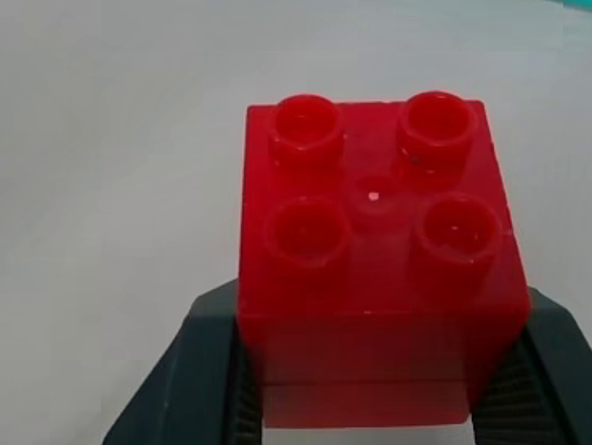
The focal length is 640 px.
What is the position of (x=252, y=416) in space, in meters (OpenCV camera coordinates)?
(-0.005, 0.023, 0.076)

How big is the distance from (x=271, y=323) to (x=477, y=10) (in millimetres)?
190

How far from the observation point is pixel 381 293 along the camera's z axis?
2.76 inches

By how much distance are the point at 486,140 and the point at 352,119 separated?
1.8 centimetres

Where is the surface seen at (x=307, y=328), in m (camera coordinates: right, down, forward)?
(0.001, 0.012, 0.071)

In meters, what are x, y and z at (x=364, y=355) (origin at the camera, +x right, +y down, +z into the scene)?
(0.008, 0.016, 0.076)

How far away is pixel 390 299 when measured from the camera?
0.229 ft

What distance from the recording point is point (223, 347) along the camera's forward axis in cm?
7.0

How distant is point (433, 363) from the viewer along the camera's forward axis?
0.077 meters

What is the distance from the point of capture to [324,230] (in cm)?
7.2

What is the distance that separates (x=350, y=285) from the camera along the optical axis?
71mm

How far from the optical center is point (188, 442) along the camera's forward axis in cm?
6.1

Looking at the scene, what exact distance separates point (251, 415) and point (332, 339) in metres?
0.013

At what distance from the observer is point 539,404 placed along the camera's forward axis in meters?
0.066

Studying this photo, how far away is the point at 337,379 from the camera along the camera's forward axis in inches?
3.19
